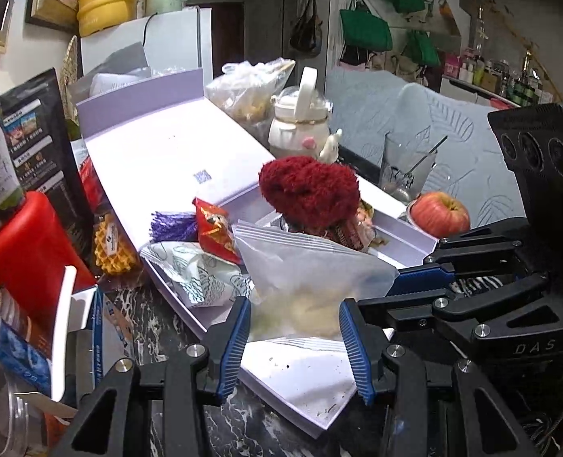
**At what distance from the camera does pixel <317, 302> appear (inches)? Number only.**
5.0

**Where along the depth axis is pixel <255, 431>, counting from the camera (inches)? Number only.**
5.7

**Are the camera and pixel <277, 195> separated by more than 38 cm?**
No

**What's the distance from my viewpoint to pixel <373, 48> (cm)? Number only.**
145.2

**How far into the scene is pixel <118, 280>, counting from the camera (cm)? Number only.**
24.6

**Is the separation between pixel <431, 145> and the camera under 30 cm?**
No

